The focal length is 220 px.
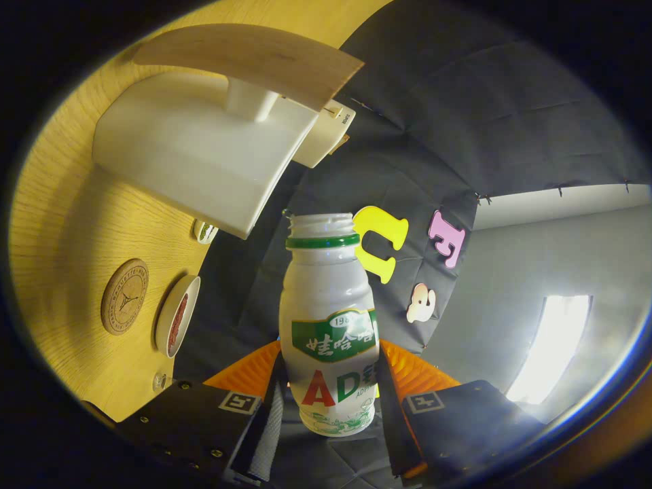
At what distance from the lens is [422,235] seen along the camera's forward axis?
1.23m

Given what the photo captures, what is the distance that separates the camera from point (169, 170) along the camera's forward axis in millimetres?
87

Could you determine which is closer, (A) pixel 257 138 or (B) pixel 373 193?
(A) pixel 257 138

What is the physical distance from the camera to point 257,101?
0.08m

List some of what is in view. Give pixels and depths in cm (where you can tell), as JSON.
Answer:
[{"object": "thin curved wooden board", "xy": [255, 58]}, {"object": "small white cup", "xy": [177, 316]}, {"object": "pale grey wall", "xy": [547, 251]}, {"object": "white plastic bottle", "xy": [329, 326], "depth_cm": 9.4}, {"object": "large white block-shaped stand", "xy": [194, 149], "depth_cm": 8.6}, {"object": "round cork coaster", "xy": [124, 297]}]

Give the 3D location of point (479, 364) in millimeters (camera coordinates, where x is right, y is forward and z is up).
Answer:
(1658, 1641, -1484)

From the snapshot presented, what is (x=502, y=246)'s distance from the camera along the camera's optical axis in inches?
93.83

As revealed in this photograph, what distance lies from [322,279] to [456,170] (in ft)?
5.84

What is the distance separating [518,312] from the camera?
1.67 meters

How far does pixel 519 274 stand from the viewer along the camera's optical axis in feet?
6.36

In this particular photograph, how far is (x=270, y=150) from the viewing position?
9.4 cm

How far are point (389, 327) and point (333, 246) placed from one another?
3.843ft

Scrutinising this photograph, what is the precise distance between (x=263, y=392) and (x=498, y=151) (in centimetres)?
173.0

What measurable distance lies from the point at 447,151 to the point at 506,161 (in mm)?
493

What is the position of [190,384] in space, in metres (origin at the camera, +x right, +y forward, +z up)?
(-0.059, 0.062, -0.067)

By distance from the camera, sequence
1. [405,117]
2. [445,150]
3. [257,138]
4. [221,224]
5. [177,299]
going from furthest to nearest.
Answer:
[445,150], [405,117], [177,299], [221,224], [257,138]

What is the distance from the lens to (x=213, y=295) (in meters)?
0.73
